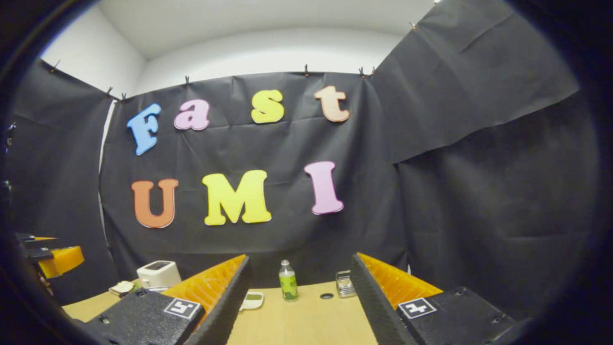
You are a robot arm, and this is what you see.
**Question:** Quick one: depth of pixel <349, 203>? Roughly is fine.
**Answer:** ~1075 mm

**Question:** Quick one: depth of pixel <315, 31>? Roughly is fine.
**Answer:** ~1912 mm

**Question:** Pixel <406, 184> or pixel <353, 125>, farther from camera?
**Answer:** Pixel <353, 125>

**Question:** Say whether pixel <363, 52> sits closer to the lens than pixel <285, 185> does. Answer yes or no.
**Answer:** No

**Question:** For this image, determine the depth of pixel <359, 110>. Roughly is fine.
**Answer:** ~1207 mm

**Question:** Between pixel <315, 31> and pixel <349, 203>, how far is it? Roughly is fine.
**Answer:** ~2322 mm

